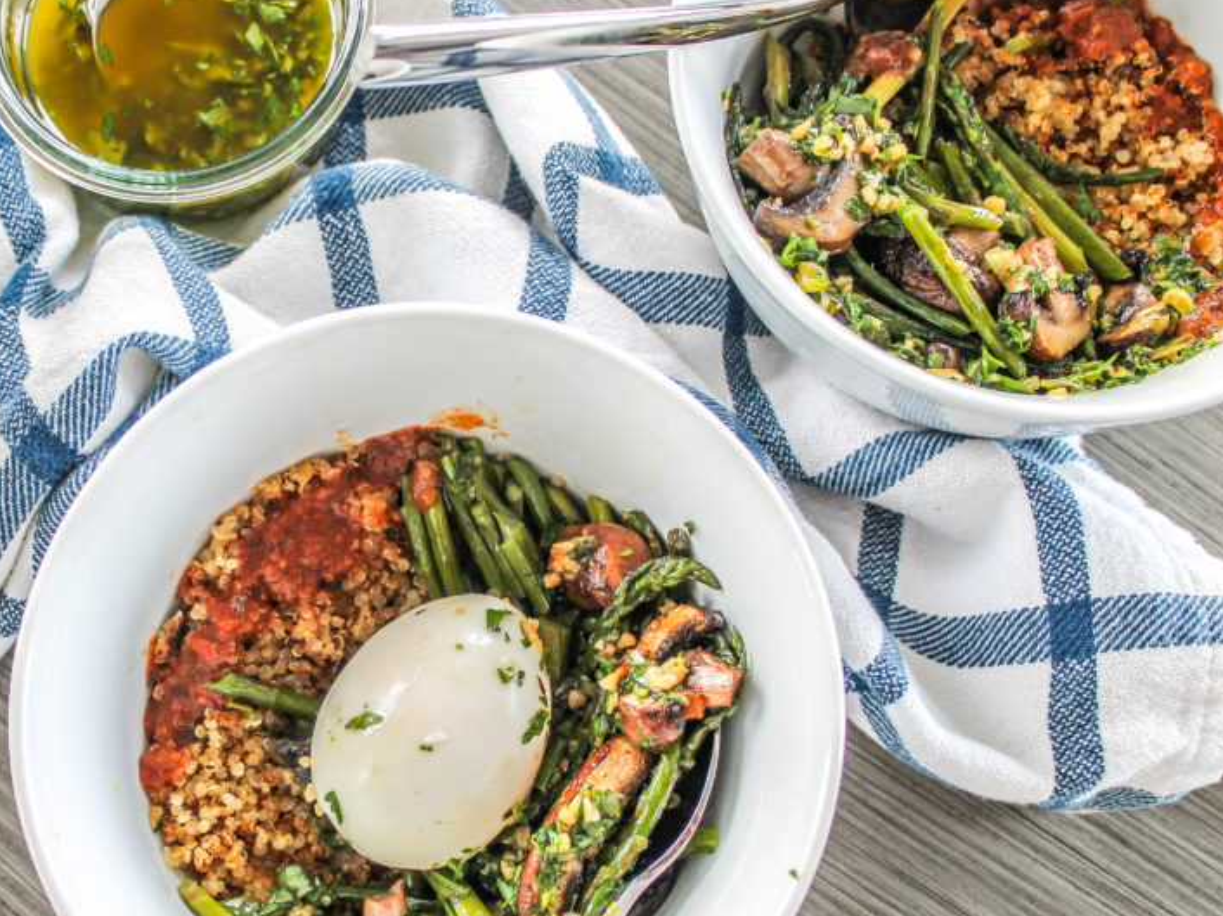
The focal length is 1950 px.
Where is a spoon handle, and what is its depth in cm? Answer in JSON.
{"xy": [569, 35], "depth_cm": 36.9}
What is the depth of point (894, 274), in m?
0.398
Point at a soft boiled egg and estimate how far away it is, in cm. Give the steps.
Position in the image: (432, 733)
Edge pixels: (368, 857), (503, 601)
Size in the image = √((503 - 368)² + (857 - 601)²) = 289 px
Real size ≈ 5.5 cm
Distance = focal length × real size / size in the image = 1950 × 5.5 / 289 = 37.1 cm
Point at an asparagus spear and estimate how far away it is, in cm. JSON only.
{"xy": [610, 878], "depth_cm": 36.8}
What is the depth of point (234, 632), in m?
0.394
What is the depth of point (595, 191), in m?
0.415
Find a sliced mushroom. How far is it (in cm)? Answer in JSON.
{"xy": [560, 823], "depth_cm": 37.0}
